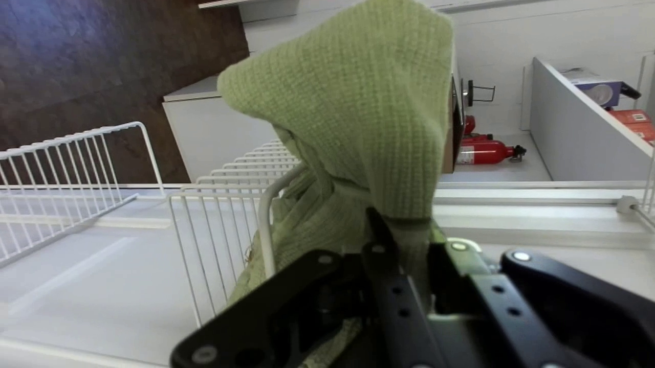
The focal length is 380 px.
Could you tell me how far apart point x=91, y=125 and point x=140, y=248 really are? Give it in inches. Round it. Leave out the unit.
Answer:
27
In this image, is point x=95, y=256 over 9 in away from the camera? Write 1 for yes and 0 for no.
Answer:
1
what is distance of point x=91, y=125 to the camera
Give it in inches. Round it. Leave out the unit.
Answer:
37
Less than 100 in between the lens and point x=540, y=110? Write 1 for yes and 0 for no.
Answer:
1
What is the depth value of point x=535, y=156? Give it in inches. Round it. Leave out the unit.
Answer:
51
